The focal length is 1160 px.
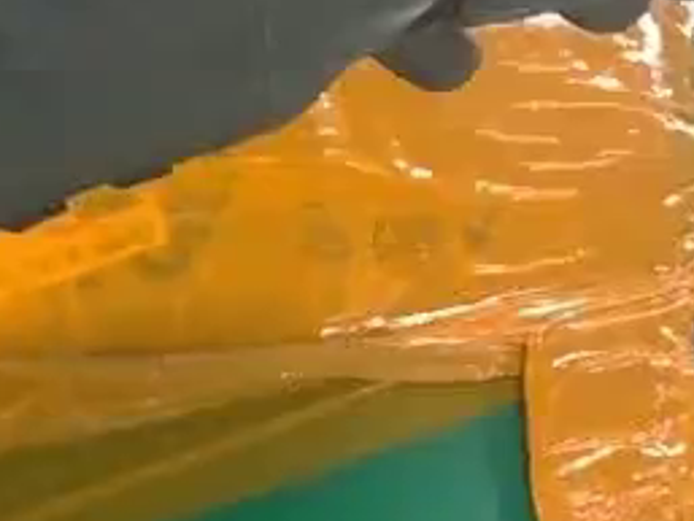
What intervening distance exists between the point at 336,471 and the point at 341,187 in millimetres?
85

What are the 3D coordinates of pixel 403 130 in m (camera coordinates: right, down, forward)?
(0.019, -0.040, 0.372)

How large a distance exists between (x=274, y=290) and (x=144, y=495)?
6.3 cm

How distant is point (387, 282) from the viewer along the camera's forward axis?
0.36 metres

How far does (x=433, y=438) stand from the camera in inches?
15.38

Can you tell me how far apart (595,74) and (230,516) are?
0.23 metres

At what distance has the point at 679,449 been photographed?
0.49m

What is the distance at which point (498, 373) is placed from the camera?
0.41 m

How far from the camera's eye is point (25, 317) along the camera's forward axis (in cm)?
28.3

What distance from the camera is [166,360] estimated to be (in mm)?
307

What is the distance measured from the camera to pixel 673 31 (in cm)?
51.0

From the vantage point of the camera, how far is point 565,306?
43.3 centimetres

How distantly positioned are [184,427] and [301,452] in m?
0.04

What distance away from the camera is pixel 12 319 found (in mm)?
281

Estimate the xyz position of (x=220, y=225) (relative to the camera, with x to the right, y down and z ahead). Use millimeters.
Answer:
(-31, -9, 320)

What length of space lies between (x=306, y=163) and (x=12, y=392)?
0.10 metres

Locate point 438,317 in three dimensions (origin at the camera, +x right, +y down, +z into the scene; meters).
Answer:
(0.030, 0.018, 0.381)
